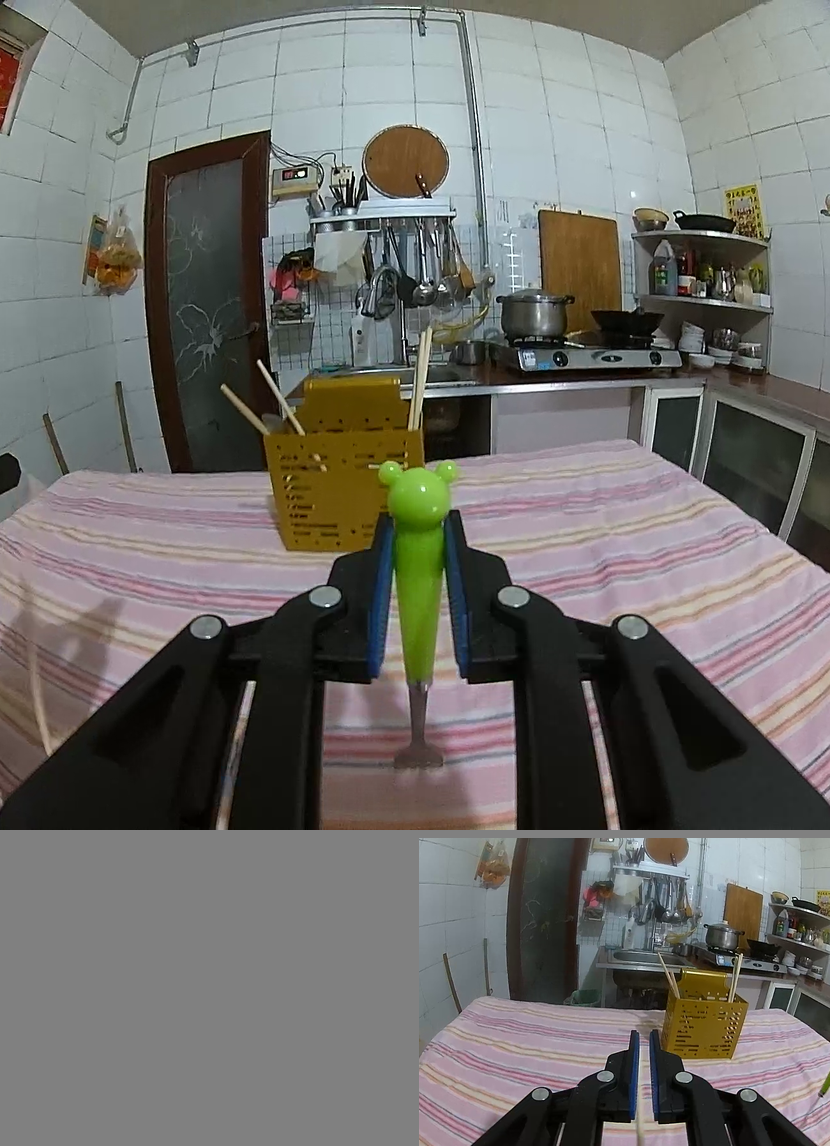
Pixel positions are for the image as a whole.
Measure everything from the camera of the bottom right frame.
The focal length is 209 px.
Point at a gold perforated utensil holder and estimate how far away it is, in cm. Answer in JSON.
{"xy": [703, 1029], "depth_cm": 37.9}
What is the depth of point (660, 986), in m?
1.259
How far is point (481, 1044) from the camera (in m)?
0.311
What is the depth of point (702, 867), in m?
1.509
